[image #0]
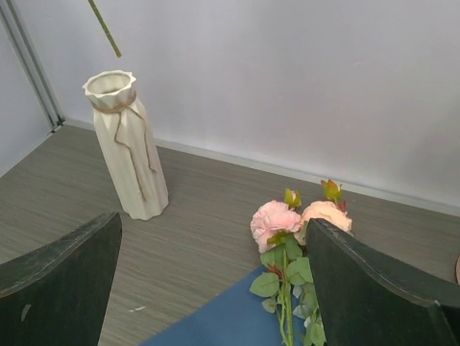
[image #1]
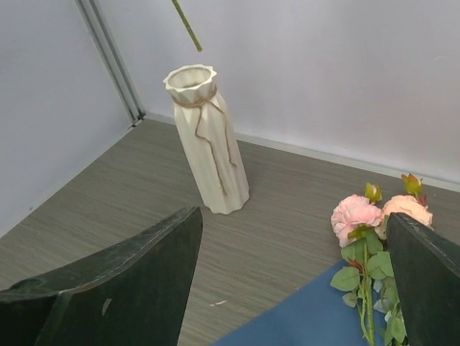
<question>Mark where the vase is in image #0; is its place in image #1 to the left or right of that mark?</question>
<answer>Right.</answer>
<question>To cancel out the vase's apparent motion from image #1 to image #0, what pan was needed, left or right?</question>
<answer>Left.</answer>
